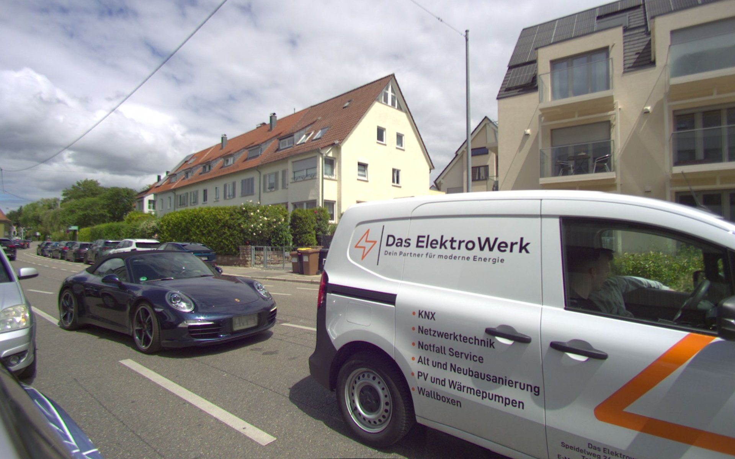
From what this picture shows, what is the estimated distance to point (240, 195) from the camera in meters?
35.6

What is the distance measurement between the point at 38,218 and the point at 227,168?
35.0 metres

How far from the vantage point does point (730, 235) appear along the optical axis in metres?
1.67

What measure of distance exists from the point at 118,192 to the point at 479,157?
137ft

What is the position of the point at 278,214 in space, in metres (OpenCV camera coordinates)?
(-4.67, -0.75, 21.35)

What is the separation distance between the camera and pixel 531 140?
1568cm

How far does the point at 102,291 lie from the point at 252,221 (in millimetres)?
14523

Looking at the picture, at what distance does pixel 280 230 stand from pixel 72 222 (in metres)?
41.0

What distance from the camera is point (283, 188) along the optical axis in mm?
30656

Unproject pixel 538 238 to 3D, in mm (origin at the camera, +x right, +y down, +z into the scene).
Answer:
(998, 59, 2164)

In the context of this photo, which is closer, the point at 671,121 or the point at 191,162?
the point at 671,121

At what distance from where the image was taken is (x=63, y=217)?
147 ft

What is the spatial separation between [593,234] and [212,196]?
41.4 m

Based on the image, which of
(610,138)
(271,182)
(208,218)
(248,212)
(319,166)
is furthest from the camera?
(271,182)

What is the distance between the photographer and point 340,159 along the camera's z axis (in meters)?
26.1

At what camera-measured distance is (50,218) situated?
5313 cm

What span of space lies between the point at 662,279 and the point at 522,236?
1.65 m

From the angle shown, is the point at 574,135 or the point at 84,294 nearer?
the point at 84,294

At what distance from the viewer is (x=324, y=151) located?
25443mm

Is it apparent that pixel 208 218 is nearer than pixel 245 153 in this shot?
Yes

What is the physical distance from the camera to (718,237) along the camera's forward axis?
1.65 m

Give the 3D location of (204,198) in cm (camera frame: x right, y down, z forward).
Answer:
(-1704, -313, 4140)

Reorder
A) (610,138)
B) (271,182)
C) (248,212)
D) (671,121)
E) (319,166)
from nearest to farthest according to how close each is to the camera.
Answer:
1. (671,121)
2. (610,138)
3. (248,212)
4. (319,166)
5. (271,182)
